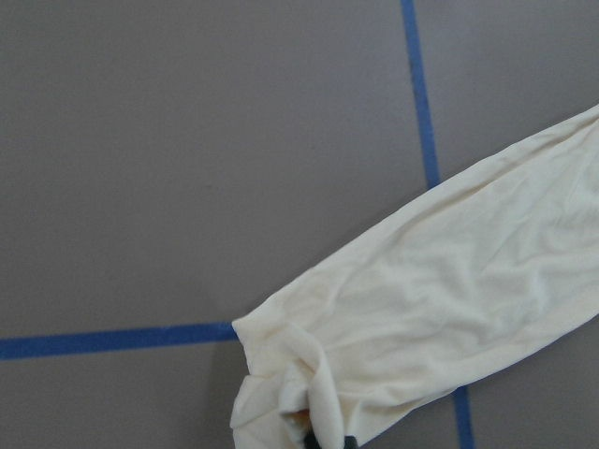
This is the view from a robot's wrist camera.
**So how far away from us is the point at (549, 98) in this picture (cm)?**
31.7 centimetres or so.

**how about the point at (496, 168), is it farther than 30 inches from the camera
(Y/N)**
N

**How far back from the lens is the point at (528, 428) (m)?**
Roughly 0.253 metres from the viewpoint.

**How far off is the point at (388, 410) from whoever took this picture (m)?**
Maybe 0.231 metres.

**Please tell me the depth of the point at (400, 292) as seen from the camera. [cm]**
Estimated at 24.9 centimetres.

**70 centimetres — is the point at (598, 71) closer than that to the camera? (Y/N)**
Y

